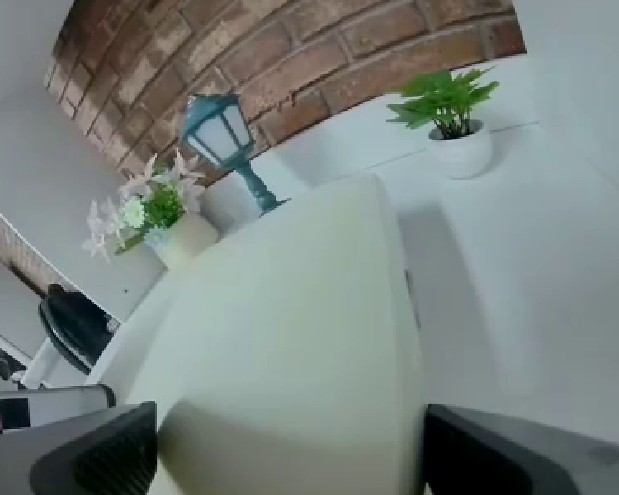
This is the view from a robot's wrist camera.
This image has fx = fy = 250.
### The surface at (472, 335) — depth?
About 12.4 centimetres

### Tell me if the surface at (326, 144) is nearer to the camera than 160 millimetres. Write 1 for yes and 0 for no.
0

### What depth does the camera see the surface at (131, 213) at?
About 28.3 centimetres

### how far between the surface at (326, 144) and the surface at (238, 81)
About 20.5 centimetres

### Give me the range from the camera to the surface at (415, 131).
About 31.0 centimetres

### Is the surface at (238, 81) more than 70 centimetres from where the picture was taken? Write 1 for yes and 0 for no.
0

